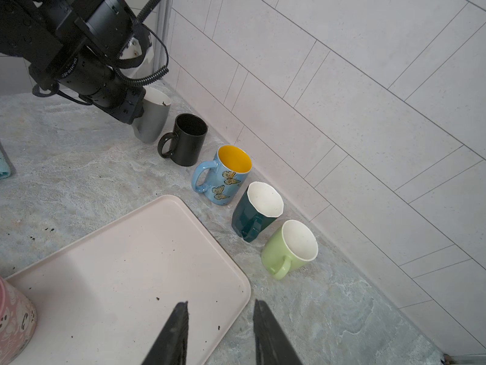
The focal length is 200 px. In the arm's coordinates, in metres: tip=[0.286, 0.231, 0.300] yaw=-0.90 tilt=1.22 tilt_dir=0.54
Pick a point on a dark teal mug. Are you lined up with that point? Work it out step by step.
Dark teal mug: pixel (250, 221)
Where the gripper would land, going straight down: below the image
Offset right in the image ≈ 0.142 m
Offset up in the image ≈ 0.216 m
Image right, in the arm's axes = (cos(yaw), sin(yaw)) = (cos(-0.90), sin(-0.90)) = (0.622, -0.783)
Image up, in the arm's axes = (-sin(yaw), cos(yaw)) = (0.783, 0.622)
Move = offset right · image right + offset up · image up = 0.142 · (0.622, -0.783) + 0.216 · (0.783, 0.622) = (0.257, 0.023) m
Goal = tip + move = (0.286, 0.231) + (0.257, 0.023) = (0.543, 0.254) m
Length of the move = √(0.257² + 0.023²) = 0.258 m
Lined up (within 0.02 m)? 0.258 ≥ 0.02, so no
